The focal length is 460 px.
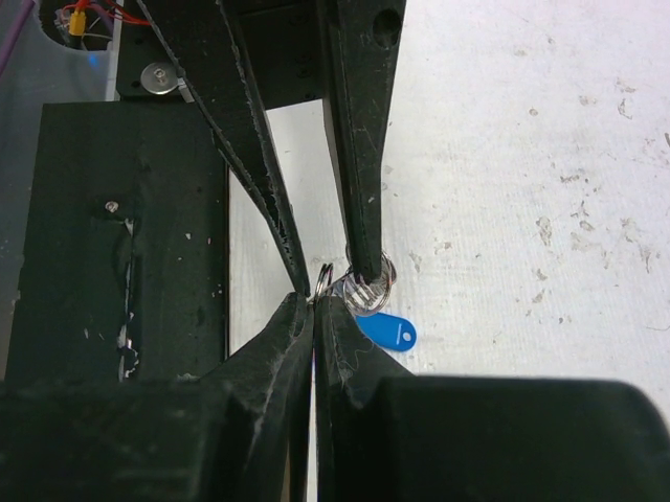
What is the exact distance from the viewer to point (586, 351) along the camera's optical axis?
0.307 m

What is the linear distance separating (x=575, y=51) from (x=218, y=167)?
1.031ft

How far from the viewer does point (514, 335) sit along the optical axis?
0.306m

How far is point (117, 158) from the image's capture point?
322 millimetres

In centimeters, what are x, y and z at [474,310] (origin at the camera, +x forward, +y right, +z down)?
(30.9, 9.4, 4.0)

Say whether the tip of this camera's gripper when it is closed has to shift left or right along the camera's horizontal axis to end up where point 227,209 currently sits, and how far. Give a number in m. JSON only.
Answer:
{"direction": "left", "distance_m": 0.069}

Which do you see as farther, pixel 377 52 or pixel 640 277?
pixel 640 277

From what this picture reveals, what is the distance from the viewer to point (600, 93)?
375 mm

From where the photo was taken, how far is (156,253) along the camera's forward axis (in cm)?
30.4

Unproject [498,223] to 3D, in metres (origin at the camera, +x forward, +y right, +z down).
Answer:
(0.331, 0.118, -0.020)

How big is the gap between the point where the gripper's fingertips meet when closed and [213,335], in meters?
0.163

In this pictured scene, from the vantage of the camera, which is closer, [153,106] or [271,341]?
[271,341]

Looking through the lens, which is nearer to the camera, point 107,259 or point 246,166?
point 246,166

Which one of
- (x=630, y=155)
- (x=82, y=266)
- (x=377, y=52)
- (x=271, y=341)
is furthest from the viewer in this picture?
(x=630, y=155)

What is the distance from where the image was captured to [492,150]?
0.351 metres

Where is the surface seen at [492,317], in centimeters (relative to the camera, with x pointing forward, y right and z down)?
(30.9, 10.6, 4.5)

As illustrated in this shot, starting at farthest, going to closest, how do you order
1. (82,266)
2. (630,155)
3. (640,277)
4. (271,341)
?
1. (630,155)
2. (640,277)
3. (82,266)
4. (271,341)

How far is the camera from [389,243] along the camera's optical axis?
0.320 meters

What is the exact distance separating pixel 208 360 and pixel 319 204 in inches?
5.11

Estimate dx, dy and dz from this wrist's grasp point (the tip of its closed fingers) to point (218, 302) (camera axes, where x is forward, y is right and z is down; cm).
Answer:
(14.9, -7.0, 1.6)

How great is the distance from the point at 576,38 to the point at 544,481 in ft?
1.495

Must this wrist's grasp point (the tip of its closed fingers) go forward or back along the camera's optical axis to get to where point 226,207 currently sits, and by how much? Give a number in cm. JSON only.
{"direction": "forward", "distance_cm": 17.1}

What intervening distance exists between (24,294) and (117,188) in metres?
0.091

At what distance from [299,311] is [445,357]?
0.643 feet

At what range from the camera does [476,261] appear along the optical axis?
1.052 feet

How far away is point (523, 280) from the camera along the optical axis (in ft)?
1.047

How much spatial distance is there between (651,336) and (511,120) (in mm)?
185
